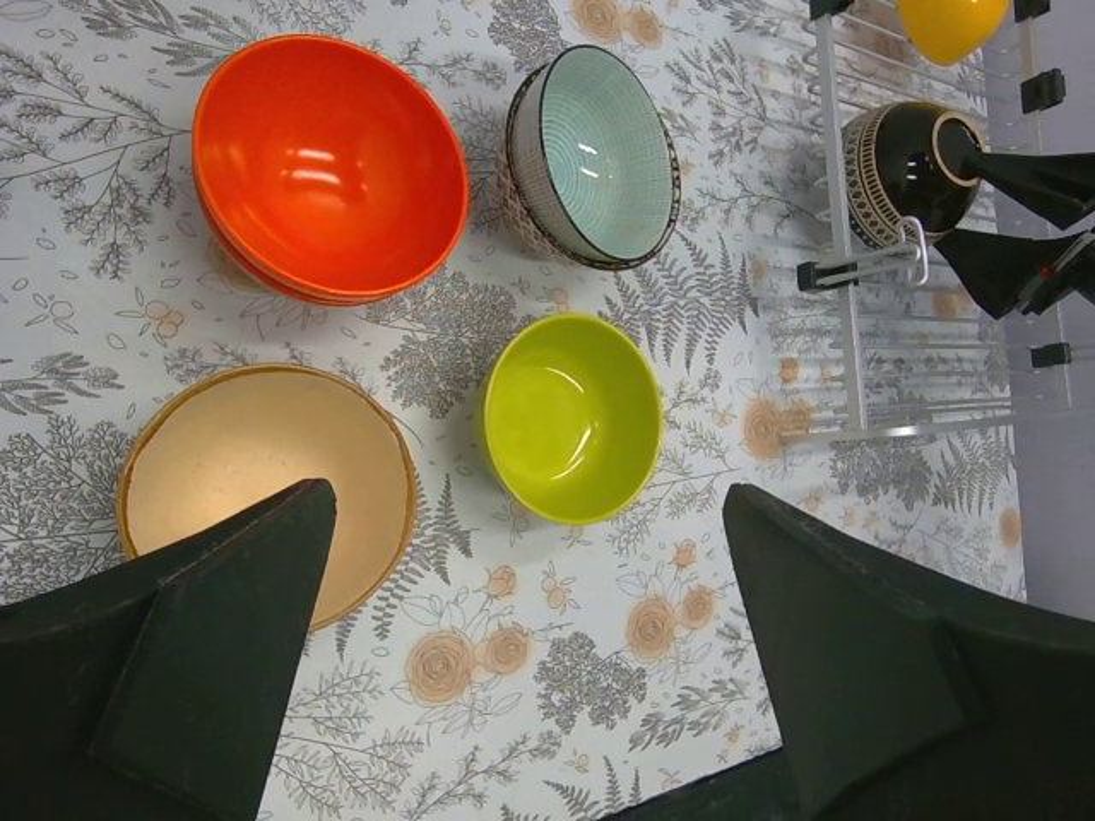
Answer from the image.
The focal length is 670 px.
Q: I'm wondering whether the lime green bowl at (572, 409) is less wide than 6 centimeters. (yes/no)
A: No
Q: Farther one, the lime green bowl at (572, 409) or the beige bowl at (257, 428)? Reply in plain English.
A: The lime green bowl is further.
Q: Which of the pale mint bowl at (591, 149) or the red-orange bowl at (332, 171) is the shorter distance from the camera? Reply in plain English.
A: It's the red-orange bowl.
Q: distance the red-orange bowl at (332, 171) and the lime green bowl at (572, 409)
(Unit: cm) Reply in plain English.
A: 18.9 centimeters
